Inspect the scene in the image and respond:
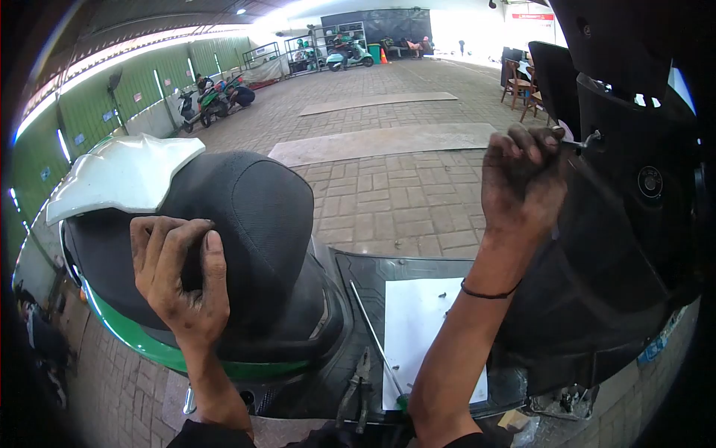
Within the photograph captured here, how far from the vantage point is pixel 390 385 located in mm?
349

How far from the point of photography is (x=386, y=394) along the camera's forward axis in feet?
1.104

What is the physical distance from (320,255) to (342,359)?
27.1 centimetres

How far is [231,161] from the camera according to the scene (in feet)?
0.714

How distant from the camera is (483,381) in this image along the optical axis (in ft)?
1.027

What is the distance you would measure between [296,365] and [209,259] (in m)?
0.302

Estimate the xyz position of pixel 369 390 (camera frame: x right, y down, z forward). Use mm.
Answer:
(18, 309, 338)

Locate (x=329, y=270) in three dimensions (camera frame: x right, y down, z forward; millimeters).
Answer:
(-74, 118, 552)

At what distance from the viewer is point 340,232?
1.251m

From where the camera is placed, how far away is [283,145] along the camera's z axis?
2.286m

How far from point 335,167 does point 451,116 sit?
1.629 metres

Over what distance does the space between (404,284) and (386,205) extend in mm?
888

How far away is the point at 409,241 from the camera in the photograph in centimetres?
114.3

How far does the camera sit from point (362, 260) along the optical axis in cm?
58.2

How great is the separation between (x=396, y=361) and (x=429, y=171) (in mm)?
1395

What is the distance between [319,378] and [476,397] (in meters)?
0.306

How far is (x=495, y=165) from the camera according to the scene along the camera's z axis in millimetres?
189

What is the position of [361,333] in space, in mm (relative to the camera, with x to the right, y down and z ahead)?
(5, 230, 434)
